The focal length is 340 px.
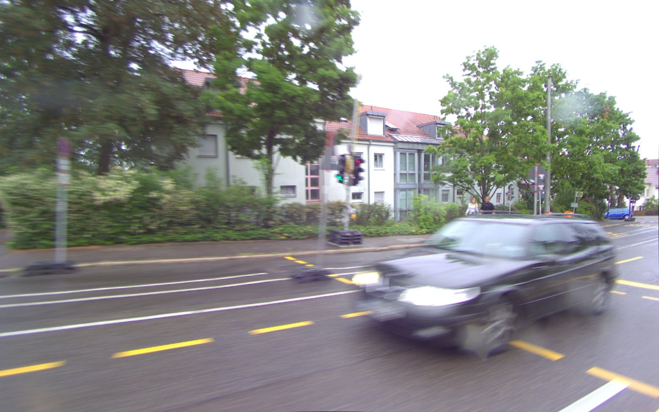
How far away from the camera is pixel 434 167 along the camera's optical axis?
2361 centimetres

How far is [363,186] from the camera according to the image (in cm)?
2406

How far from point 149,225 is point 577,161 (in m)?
31.0

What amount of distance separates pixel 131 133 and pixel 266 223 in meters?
4.83

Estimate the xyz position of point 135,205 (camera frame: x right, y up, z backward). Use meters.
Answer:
(-5.47, 0.08, -9.41)

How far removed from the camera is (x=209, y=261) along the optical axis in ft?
28.3

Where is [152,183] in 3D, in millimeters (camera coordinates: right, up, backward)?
(-4974, 667, -9347)

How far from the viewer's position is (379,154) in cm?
2522

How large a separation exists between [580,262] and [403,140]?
2124cm

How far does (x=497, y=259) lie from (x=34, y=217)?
10525 millimetres

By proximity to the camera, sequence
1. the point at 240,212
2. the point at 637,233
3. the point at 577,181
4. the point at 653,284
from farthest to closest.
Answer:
1. the point at 577,181
2. the point at 637,233
3. the point at 240,212
4. the point at 653,284

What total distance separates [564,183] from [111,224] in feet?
116

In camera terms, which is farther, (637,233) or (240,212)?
(637,233)

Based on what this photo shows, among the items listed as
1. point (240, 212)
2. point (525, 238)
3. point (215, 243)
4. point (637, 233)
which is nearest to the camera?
point (525, 238)

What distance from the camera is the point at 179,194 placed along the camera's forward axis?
10166mm

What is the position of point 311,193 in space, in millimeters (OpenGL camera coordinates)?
(-1439, 1071, -24249)

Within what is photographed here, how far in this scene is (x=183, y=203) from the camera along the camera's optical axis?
10.1 metres

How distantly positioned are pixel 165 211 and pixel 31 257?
123 inches

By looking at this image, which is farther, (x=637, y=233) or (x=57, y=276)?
(x=637, y=233)

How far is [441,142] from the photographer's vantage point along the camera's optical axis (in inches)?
935

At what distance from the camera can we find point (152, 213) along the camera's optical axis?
9.75 meters

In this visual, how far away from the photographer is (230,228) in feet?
37.0

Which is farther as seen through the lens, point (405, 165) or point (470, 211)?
point (405, 165)
